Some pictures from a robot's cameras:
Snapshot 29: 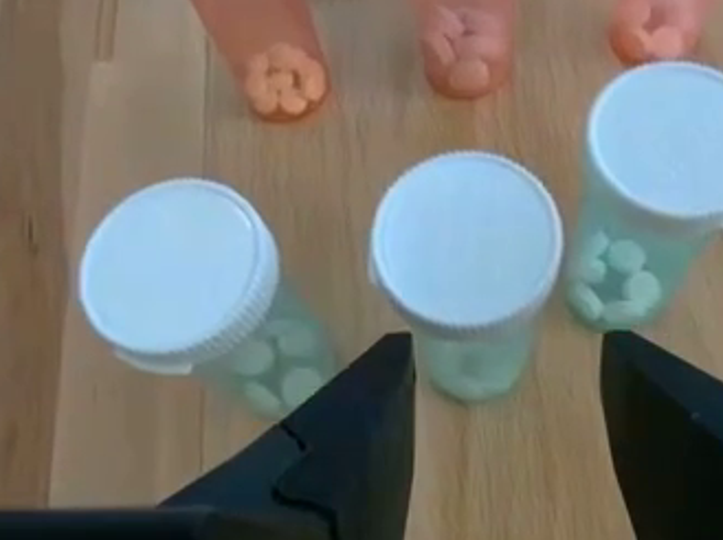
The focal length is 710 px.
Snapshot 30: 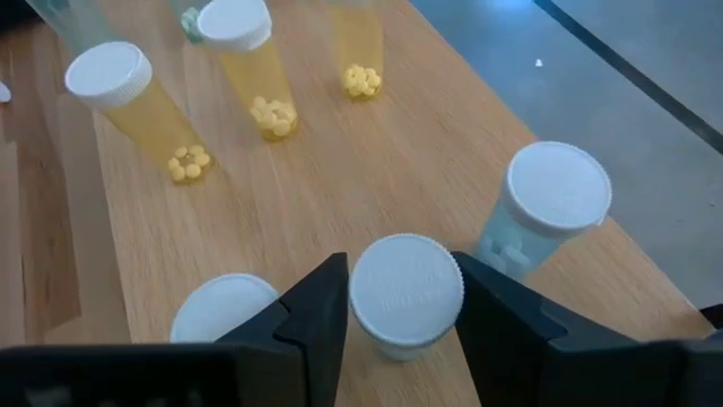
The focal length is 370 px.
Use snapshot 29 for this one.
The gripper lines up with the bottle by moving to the left.
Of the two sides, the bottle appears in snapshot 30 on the left.
